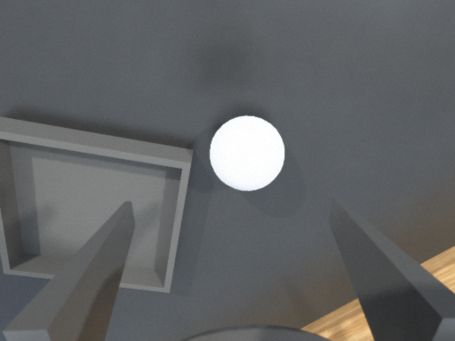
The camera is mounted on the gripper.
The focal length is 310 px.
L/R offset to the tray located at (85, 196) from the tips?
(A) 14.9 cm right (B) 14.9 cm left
(B)
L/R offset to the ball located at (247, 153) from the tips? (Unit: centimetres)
1.6 cm right
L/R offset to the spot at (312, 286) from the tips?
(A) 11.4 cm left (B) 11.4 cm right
(B)
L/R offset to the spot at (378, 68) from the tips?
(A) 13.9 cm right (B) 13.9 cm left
(A)
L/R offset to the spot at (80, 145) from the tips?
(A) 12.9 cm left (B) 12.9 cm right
(A)
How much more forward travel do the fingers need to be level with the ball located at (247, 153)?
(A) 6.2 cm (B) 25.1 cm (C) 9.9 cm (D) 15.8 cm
(C)
